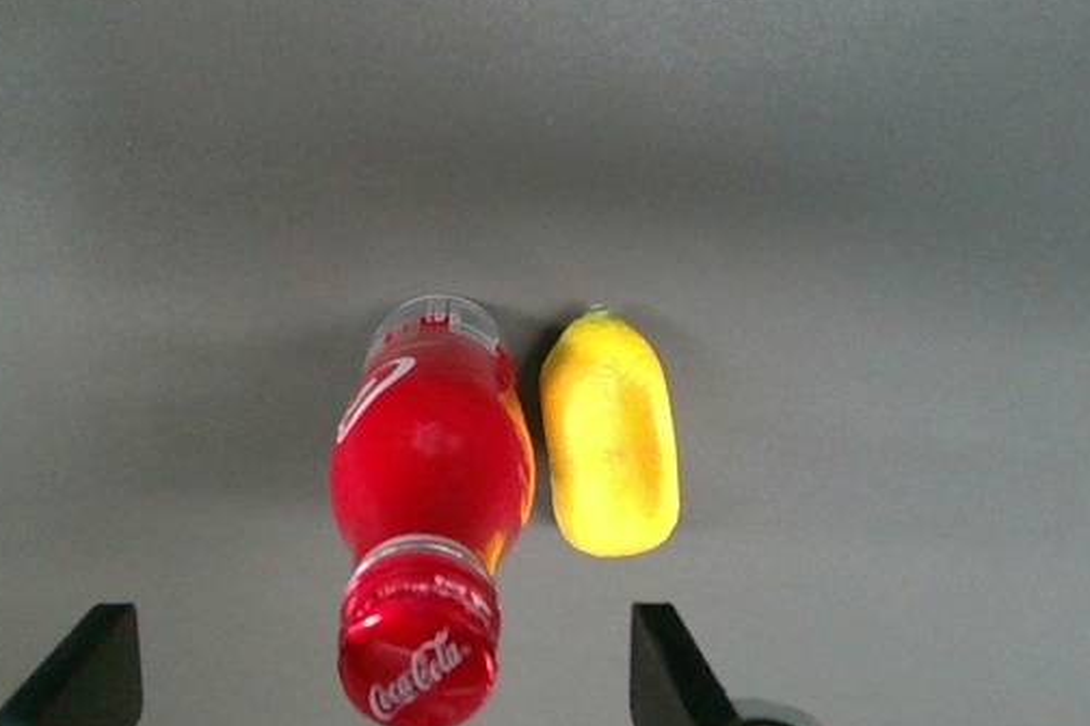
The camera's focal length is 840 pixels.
**Roughly how long would you say the yellow lemon at (606, 409) is? Roughly is fine.**
8 cm

**Quick one: is the yellow lemon at (606, 409) under 9 cm wide?**
Yep

**In this picture, how far from the camera is the yellow lemon at (606, 409)? Roughly is fine.**
26 cm

**Straight-line distance, the bottle at (433, 450) to the yellow lemon at (606, 409)? Roughly is fine.**
10 cm

